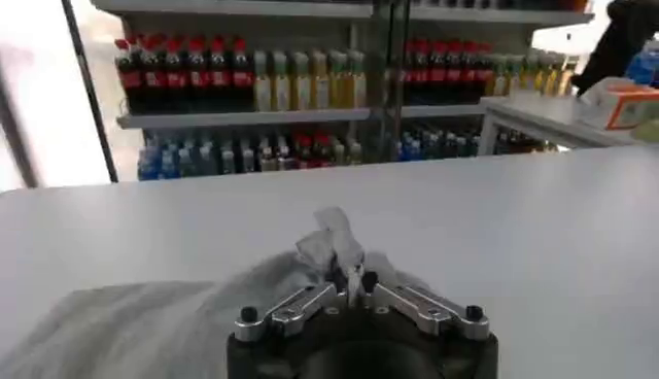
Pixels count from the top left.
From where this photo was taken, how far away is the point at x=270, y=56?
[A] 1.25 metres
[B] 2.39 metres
A
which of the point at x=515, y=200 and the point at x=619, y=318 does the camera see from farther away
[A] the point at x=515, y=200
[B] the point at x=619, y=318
A
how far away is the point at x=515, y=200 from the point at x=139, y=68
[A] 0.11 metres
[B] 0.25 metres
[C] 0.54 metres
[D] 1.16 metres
D
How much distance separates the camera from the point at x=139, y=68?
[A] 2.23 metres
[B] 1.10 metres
B
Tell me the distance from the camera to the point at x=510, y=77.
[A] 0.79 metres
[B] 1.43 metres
B
